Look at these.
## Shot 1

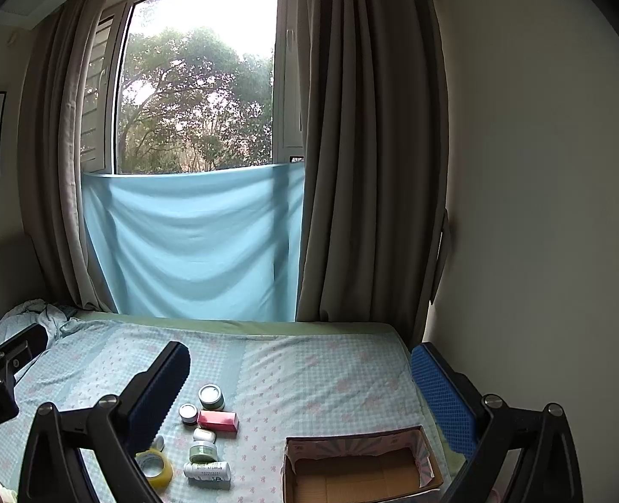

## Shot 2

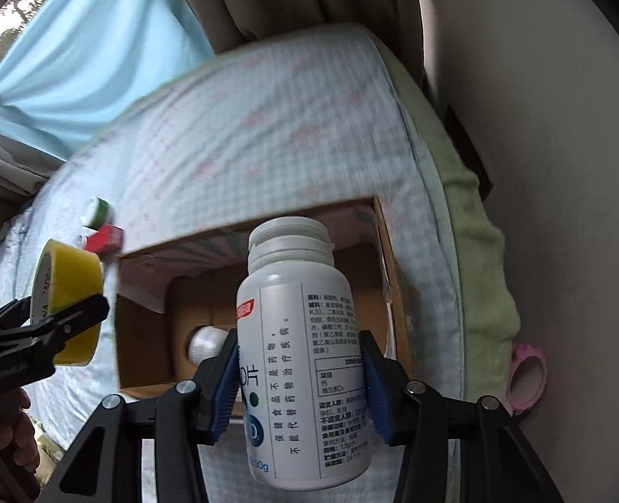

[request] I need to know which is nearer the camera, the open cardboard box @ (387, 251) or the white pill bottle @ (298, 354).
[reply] the white pill bottle
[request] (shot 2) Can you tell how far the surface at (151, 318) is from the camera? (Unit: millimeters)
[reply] 297 mm
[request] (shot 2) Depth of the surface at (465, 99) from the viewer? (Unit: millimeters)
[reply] 440 mm
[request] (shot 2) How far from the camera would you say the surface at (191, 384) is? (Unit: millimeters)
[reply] 70 mm
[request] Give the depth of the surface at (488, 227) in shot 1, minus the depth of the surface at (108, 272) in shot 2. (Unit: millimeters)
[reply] 250 mm
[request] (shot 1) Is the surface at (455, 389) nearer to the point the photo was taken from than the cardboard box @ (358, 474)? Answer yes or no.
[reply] yes
